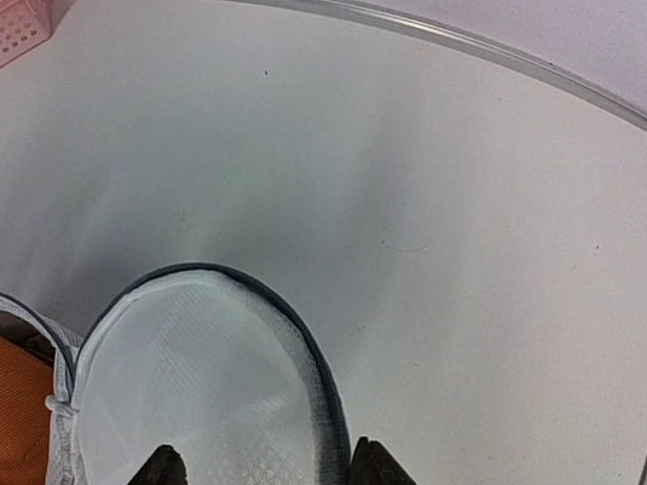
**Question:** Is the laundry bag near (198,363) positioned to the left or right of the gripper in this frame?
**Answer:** Left.

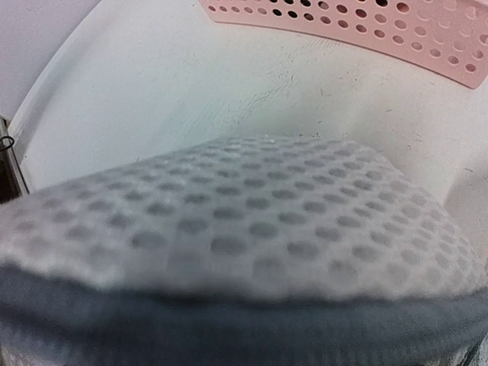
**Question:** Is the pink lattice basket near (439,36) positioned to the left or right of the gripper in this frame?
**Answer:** Right.

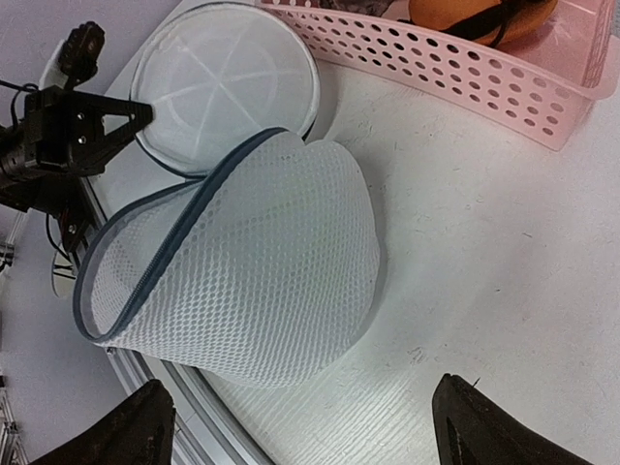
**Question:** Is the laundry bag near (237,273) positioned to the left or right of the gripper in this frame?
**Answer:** Left.

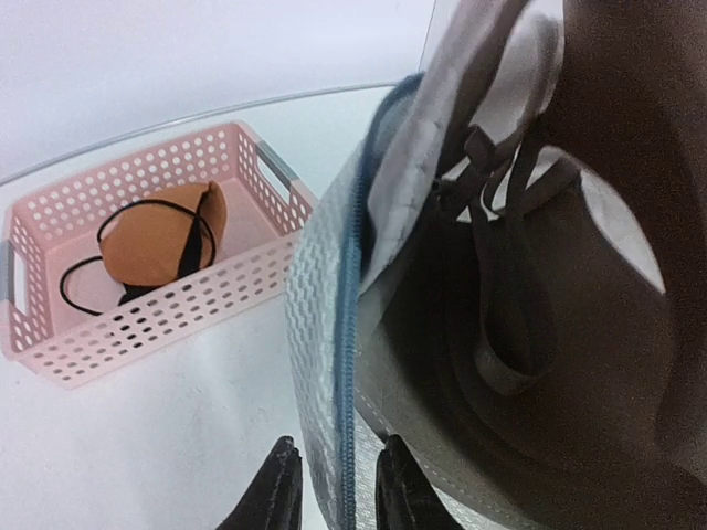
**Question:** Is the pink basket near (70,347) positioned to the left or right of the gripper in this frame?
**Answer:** Left.

